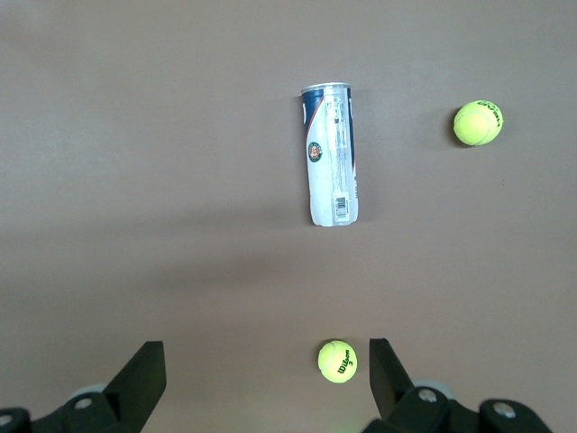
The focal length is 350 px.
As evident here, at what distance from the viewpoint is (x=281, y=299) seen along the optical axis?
0.629 m

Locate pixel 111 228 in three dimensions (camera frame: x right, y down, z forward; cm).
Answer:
(-32.0, 1.9, 61.9)

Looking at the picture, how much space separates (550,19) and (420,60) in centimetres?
19.7

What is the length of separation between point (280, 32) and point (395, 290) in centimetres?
47.0

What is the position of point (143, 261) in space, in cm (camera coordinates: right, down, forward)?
(-26.5, 7.8, 62.8)

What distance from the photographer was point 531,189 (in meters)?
0.572

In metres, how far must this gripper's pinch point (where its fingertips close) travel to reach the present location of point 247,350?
0.526

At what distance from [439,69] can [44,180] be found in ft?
2.269

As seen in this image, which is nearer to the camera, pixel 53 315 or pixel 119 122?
pixel 119 122

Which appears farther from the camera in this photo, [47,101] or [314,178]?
[47,101]

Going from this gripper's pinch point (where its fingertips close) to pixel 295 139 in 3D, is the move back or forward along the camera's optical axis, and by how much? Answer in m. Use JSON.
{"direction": "forward", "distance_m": 0.414}

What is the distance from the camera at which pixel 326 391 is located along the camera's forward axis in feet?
2.163

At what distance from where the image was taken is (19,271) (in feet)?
2.106

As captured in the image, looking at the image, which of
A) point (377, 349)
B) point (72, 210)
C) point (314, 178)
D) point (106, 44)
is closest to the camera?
point (377, 349)

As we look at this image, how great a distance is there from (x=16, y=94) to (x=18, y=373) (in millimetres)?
528

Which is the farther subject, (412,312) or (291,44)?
(412,312)

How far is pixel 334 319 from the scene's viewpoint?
24.87 inches

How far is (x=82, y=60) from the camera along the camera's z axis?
0.569 m

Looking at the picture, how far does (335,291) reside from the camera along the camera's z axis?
622mm

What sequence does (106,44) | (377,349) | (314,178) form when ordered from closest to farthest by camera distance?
(377,349) → (314,178) → (106,44)

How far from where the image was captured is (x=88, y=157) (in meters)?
0.597

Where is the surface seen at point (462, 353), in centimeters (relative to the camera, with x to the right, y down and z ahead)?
(31.2, 24.7, 63.1)

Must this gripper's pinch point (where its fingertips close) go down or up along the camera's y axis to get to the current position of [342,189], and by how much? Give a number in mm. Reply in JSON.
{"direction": "up", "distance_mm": 101}

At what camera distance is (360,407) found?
662 mm

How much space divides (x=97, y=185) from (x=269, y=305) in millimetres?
369

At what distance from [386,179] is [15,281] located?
2.300 feet

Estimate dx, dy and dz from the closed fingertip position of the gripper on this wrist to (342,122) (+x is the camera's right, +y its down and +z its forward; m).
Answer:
(0.085, -0.198, 0.341)
